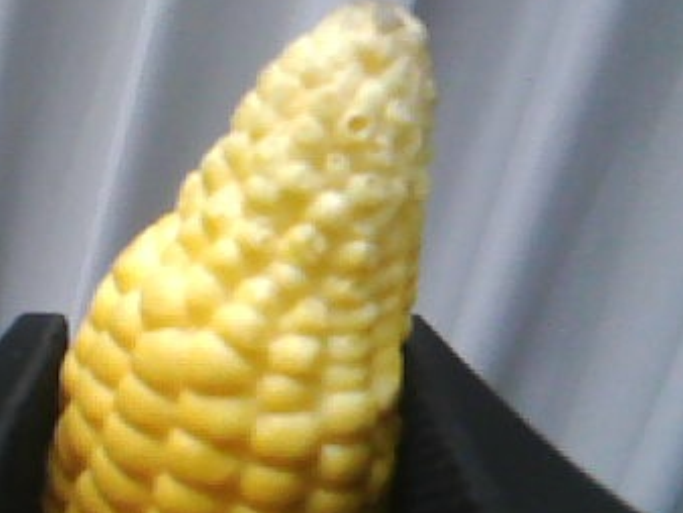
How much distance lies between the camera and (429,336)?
114 millimetres

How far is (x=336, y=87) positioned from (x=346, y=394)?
2.9 cm

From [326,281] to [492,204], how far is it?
54.6 centimetres

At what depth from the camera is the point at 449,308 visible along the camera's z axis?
668 millimetres

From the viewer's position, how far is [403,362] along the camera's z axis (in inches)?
4.16

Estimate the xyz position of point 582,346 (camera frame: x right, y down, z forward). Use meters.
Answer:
(0.150, 0.054, 0.662)

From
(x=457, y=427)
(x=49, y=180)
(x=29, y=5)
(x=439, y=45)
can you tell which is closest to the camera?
(x=457, y=427)

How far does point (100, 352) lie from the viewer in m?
0.10

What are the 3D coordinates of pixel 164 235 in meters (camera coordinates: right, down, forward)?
(-0.018, -0.002, 0.103)

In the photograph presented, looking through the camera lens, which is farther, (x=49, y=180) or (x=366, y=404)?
(x=49, y=180)

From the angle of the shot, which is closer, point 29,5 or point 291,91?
point 291,91

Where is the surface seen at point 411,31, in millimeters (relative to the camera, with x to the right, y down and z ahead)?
(7, -23, 102)

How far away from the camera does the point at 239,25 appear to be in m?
0.64

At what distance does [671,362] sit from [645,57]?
0.18 m

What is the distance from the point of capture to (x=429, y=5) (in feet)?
1.96

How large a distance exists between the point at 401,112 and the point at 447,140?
545 millimetres

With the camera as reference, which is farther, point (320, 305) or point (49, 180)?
point (49, 180)

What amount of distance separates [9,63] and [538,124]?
36.5cm

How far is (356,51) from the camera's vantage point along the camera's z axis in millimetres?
98

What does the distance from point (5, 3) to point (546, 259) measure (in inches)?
15.53

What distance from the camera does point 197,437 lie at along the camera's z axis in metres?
0.10

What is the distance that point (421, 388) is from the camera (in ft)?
0.33

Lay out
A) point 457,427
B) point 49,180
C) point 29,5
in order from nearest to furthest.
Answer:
point 457,427
point 29,5
point 49,180
